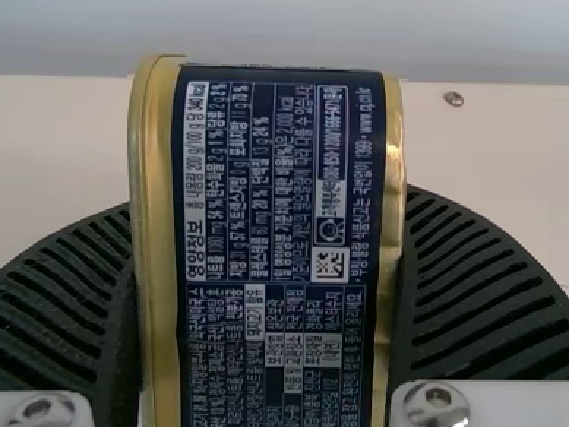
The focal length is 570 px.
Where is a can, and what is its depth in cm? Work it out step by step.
Position in the image: (266, 171)
Edge pixels: (137, 279), (395, 269)
Apparent size = sqrt((395 - 137)^2 + (279 - 269)^2) = 258 px
Actual size: about 4.6 cm
Depth = focal length * actual size / apparent size = 570 * 4.6 / 258 = 10.2 cm
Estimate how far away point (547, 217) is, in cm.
33.2
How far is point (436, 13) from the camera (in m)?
0.423
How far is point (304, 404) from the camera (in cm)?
10.8
